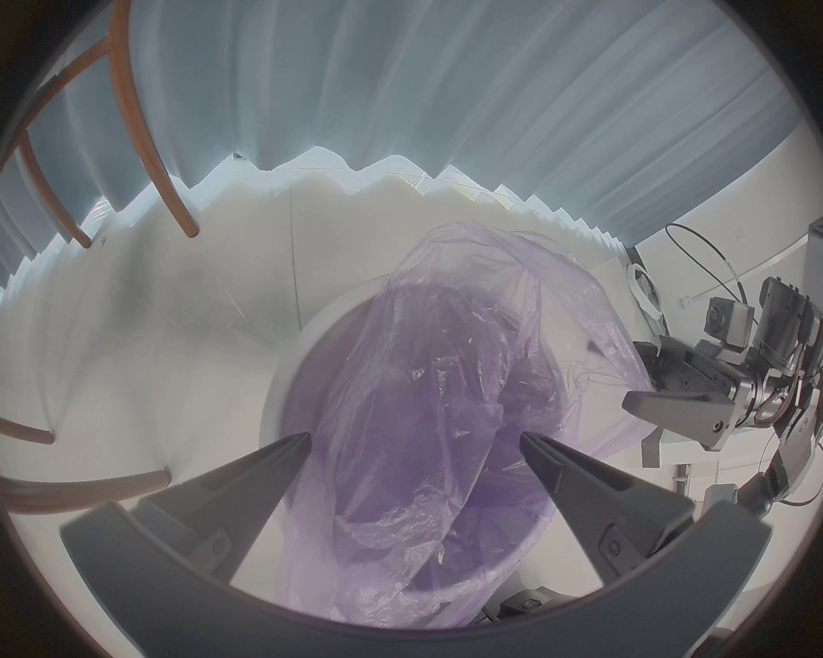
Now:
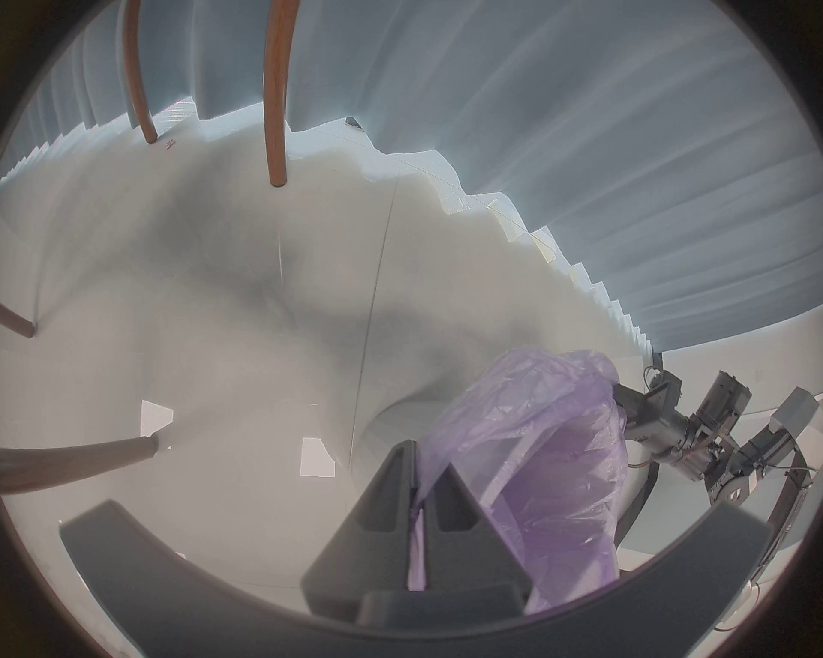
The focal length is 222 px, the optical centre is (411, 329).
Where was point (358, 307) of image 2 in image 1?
[286, 303]
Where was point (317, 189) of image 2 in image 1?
[225, 224]
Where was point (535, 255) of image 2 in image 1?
[454, 196]
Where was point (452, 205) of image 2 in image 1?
[352, 185]
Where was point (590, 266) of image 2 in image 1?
[513, 184]
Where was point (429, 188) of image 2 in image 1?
[323, 180]
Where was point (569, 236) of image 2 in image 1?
[478, 166]
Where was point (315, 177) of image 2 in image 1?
[222, 216]
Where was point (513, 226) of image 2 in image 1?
[419, 179]
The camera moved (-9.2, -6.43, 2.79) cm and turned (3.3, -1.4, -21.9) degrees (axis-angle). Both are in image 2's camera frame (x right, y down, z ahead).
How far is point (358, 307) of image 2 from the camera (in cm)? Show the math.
Match in image 1: (286, 303)
Lens distortion: too large to triangulate
Estimated depth: about 31.0 cm
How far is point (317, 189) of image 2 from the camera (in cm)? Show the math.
Match in image 1: (225, 224)
Lens distortion: too large to triangulate
Estimated depth: about 31.1 cm
